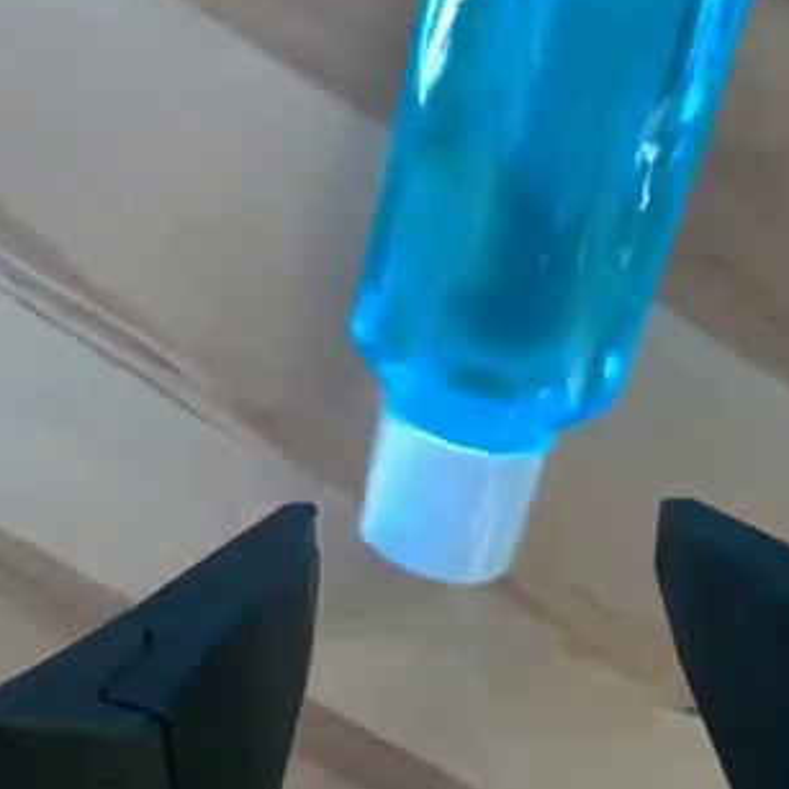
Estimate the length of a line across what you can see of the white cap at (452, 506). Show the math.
True size ≈ 2.1 cm
Edge pixels: (369, 489), (522, 521)
Apparent size = √((522 − 369)² + (521 − 489)²) = 156 px
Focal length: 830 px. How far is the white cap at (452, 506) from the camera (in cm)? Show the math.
Depth = focal length × true size / apparent size = 830 × 2.1 / 156 = 11.2 cm
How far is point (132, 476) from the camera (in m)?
0.13
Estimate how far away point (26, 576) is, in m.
0.14
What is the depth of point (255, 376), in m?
0.13
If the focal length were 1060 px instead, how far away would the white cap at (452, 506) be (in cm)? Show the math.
Depth = focal length × true size / apparent size = 1060 × 2.1 / 156 = 14.3 cm
